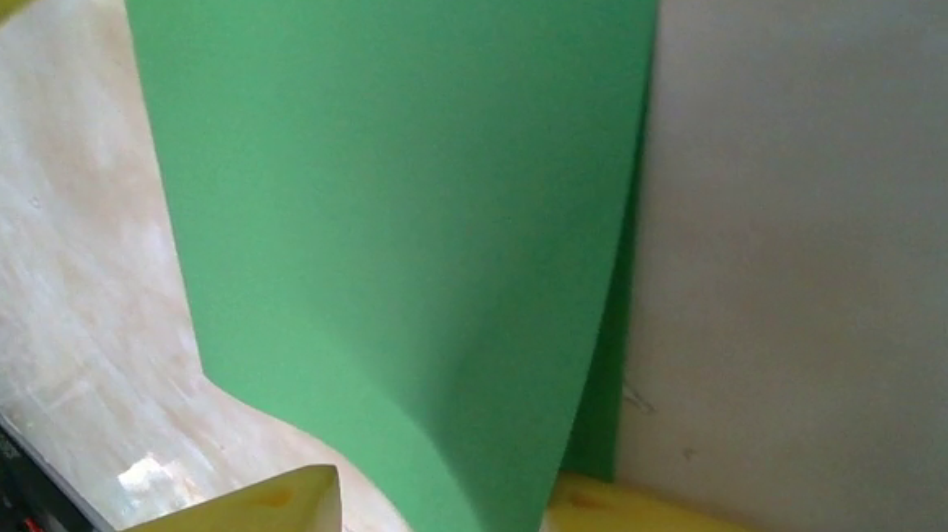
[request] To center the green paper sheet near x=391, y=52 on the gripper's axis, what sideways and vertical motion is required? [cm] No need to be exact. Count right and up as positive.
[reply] -1, 6
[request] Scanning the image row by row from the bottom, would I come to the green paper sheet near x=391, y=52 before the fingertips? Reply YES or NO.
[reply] NO
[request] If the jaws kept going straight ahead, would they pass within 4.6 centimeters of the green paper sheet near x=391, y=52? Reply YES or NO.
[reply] NO
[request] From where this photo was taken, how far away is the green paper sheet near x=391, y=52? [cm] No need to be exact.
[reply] 8
